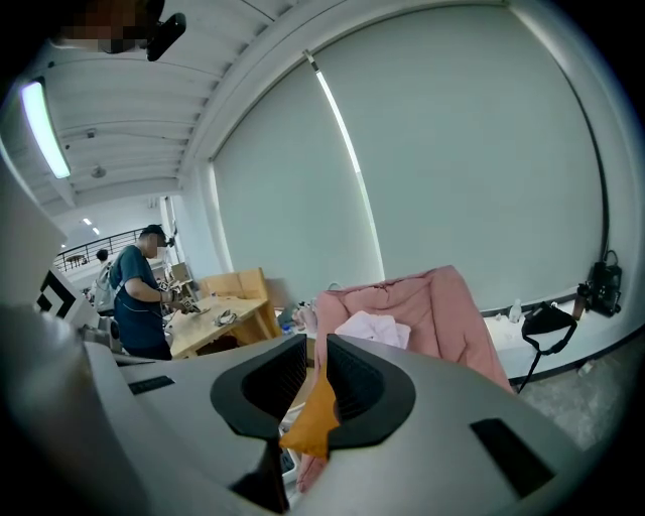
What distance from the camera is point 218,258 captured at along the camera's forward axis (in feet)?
5.493

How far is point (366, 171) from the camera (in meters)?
0.773

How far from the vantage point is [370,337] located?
0.473 metres

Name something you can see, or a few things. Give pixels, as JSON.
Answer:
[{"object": "orange cloth", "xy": [313, 409]}]

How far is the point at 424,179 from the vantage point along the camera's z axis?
629mm

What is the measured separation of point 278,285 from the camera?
1.453 meters

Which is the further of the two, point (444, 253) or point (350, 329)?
point (444, 253)

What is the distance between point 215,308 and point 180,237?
2.584 m

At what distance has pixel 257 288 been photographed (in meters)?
1.276

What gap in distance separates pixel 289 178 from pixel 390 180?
2.398 feet

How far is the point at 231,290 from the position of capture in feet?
5.037

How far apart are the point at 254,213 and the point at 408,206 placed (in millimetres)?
1281

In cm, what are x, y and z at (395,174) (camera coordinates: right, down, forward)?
(39.4, -44.1, 69.7)

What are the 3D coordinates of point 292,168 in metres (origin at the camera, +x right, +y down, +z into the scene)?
(-0.210, -0.673, 1.038)

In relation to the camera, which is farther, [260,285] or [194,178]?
[194,178]

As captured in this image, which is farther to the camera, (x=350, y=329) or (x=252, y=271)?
(x=252, y=271)

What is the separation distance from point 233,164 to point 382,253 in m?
1.699

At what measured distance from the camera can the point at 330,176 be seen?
92.8cm
